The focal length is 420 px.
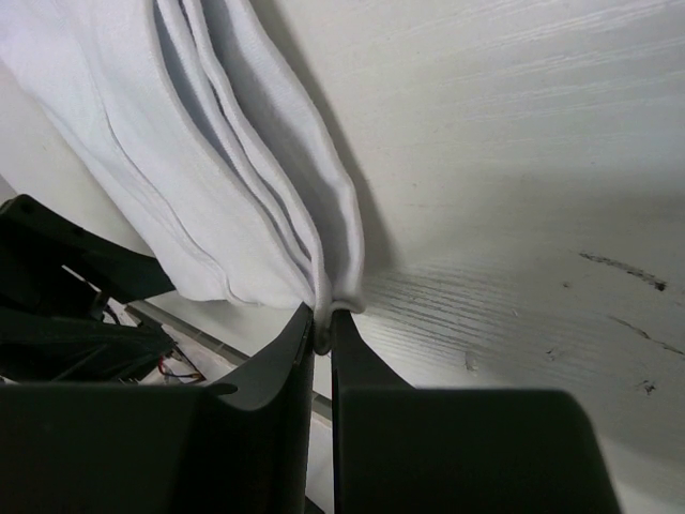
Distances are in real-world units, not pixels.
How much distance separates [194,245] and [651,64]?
17.9cm

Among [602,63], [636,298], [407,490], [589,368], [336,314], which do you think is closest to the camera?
[407,490]

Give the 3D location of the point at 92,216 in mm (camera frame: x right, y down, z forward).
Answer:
(-243, -45, 404)

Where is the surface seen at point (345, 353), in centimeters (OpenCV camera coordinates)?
(0.1, 2.1, 9.6)

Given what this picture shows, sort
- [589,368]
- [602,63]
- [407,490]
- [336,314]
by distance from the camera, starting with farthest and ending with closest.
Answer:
1. [336,314]
2. [589,368]
3. [602,63]
4. [407,490]

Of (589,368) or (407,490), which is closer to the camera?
(407,490)

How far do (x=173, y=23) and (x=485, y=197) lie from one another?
0.295 ft

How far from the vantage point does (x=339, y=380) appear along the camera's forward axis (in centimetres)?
8.0

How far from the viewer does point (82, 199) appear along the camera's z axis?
386 mm

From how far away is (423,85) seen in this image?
86 mm

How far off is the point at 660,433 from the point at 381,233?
0.089 meters

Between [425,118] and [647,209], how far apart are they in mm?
46

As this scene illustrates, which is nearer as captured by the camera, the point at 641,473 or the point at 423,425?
the point at 423,425

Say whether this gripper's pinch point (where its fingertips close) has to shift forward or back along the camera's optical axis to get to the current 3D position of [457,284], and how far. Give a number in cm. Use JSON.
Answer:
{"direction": "back", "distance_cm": 3.0}

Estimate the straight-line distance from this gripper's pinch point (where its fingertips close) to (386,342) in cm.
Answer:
3.6

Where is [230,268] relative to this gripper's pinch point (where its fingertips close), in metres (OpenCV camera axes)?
(-0.044, -0.014, 0.037)

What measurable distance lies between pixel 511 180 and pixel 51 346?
0.280 m

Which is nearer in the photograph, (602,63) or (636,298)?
(602,63)

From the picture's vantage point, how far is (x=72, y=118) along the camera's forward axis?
0.186 meters

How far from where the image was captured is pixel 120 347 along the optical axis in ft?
0.841

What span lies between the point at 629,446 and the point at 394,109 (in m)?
0.112

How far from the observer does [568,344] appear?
4.18 inches

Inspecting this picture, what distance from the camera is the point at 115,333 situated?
9.86 inches

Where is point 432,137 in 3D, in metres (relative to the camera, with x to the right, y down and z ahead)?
(0.020, -0.028, 0.093)

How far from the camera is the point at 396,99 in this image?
9.2 cm

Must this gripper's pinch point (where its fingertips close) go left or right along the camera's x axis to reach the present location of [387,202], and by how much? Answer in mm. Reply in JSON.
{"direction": "right", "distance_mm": 19}

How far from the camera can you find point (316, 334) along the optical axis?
5.12 inches
